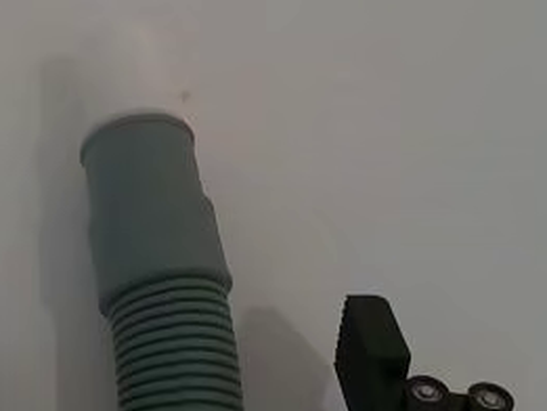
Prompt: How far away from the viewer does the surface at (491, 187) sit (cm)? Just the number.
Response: 22.1

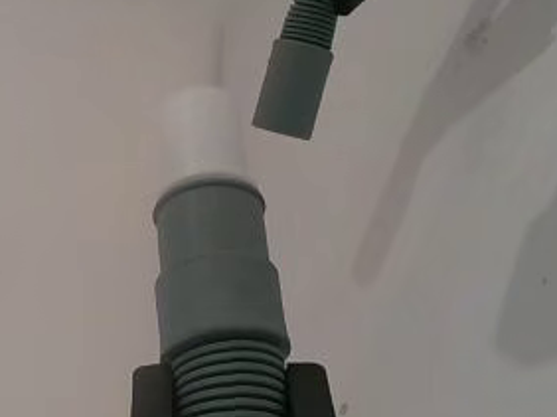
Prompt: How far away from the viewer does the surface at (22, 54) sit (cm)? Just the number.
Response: 56.7

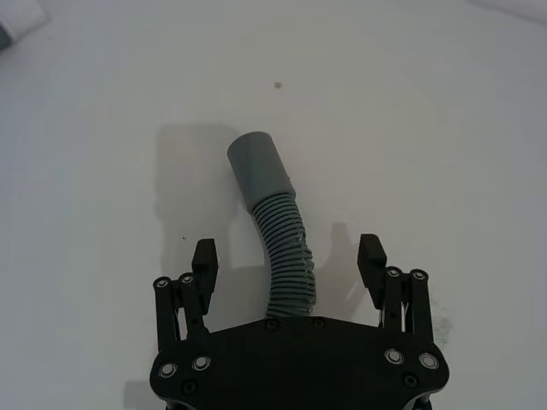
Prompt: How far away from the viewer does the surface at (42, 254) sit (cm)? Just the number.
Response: 17.5

